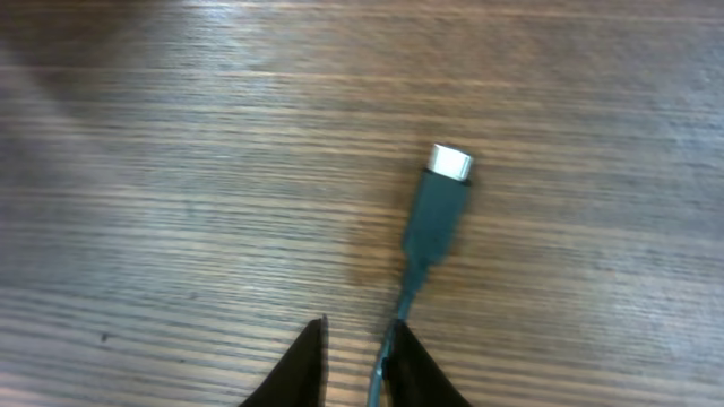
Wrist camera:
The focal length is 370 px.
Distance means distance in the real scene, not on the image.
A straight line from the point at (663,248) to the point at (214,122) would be 12.0 cm long.
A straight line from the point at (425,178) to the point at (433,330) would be 4.9 cm long.
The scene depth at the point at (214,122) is 9.5 cm.
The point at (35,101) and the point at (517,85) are 12.6 cm apart.
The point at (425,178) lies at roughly 9.2 cm from the camera.
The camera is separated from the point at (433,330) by 11.1 cm.
